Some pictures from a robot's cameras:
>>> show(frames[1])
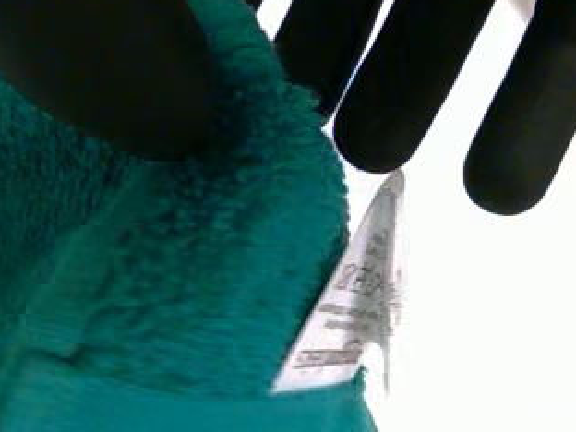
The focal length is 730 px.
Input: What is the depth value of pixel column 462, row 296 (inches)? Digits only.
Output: 17.3
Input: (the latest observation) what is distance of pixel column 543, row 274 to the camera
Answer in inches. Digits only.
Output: 19.7
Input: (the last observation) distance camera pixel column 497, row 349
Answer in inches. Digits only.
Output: 17.1
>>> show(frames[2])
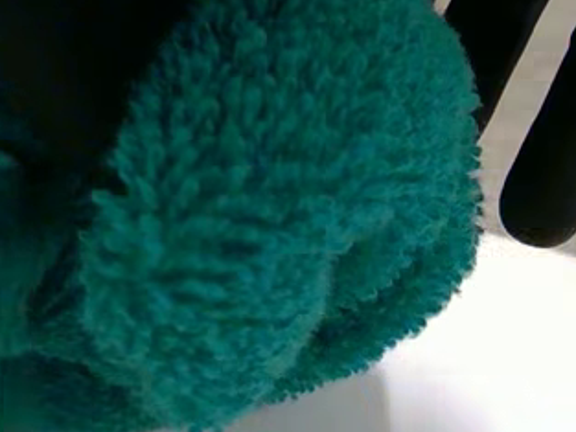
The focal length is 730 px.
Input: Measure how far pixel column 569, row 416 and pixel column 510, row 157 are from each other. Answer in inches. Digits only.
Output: 11.6
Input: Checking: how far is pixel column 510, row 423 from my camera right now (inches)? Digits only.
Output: 9.5
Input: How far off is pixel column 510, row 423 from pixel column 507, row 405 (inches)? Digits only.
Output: 0.5
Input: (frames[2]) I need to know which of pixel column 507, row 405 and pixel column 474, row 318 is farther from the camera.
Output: pixel column 474, row 318
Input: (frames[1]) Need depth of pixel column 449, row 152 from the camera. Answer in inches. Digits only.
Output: 19.7
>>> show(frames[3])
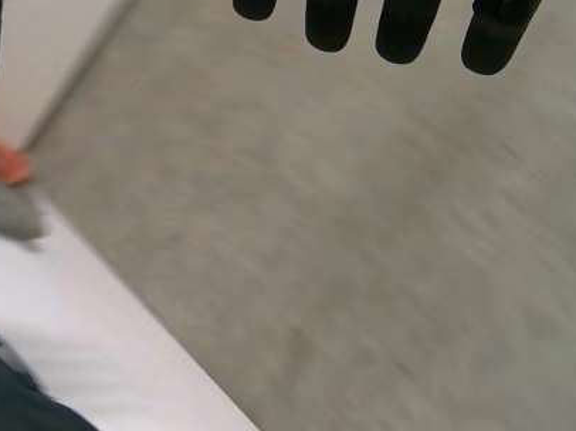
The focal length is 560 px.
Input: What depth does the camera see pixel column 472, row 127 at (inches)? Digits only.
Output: 26.0
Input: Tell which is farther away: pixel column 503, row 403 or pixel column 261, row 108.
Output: pixel column 261, row 108
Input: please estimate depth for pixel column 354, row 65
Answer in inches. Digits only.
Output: 29.0
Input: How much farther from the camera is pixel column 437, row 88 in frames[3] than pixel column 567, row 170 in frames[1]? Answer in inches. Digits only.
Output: 3.8
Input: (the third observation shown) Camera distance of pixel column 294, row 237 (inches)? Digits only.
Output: 27.8
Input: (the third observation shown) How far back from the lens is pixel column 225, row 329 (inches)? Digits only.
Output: 28.0
